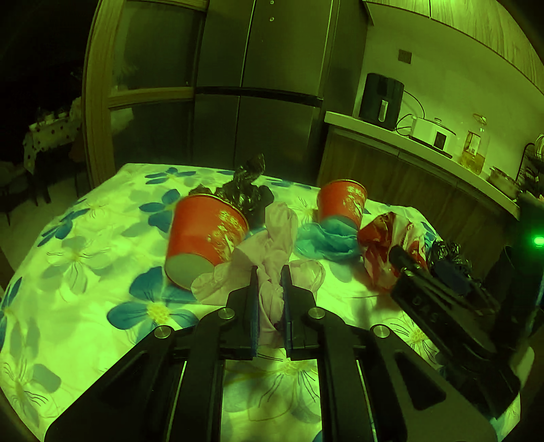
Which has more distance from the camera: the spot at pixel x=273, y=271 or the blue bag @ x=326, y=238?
The blue bag @ x=326, y=238 is deeper.

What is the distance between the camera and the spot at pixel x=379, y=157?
Approximately 755 millimetres.

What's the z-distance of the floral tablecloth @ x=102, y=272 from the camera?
It's roughly 160 millimetres from the lens.

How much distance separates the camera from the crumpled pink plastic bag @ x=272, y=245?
124 millimetres from the camera.

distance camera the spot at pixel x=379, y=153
It's about 747 millimetres away.

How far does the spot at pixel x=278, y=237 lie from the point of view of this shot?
Estimated at 127 millimetres.

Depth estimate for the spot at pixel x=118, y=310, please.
Looks like 134 millimetres.

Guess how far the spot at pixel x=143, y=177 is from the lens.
Depth: 353 millimetres.

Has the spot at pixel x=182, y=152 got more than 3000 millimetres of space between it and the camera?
no

